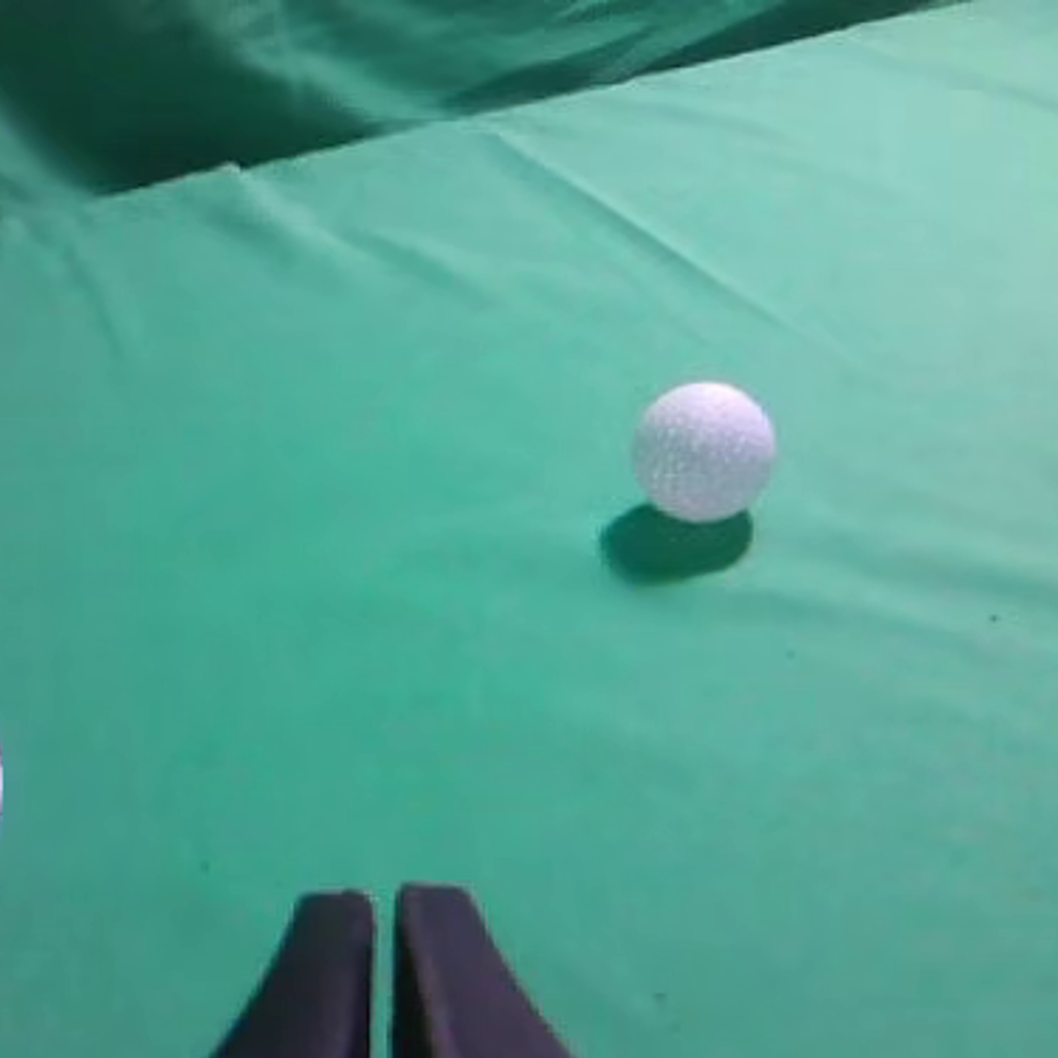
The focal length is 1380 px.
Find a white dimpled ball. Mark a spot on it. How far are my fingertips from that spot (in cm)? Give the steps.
Where the fingertips would meet: pixel (390, 995), depth ≈ 12.0 cm
White dimpled ball: pixel (706, 450), depth ≈ 38.3 cm
Ahead = object depth - fingertip depth = 38.3 - 12.0 = 26.3 cm
Right of the fingertips ≈ 9.2 cm
Down from the fingertips ≈ -8.1 cm
Straight-line distance = √(ahead² + right² + down²) = √(26.3² + 9.2² + (-8.1)²) = 29.0 cm
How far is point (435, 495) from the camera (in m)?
0.44
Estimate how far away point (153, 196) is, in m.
0.70
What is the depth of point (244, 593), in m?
0.41
